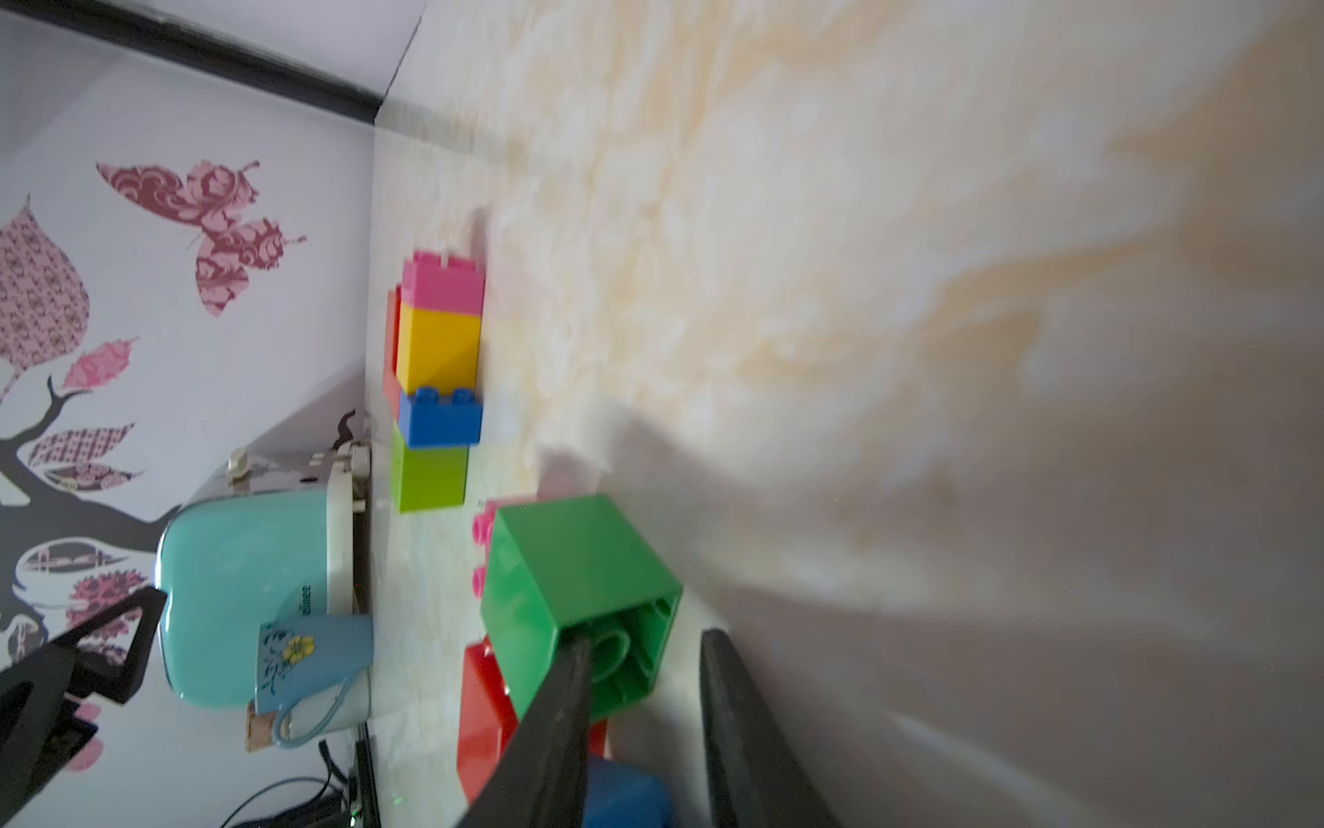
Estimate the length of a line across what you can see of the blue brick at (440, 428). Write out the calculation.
Real span ≈ 2.3 cm
Endpoints: (440, 395), (440, 447)
Span in the image = 447 - 395 = 52 px
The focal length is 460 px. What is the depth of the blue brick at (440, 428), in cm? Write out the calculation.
Depth = focal length × real span / span in the image = 460 × 2.3 / 52 = 20.3 cm
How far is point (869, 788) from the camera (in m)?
0.07
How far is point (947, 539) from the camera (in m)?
0.06
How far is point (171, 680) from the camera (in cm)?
49.5
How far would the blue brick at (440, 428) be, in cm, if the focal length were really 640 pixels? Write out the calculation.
Depth = focal length × real span / span in the image = 640 × 2.3 / 52 = 28.3 cm
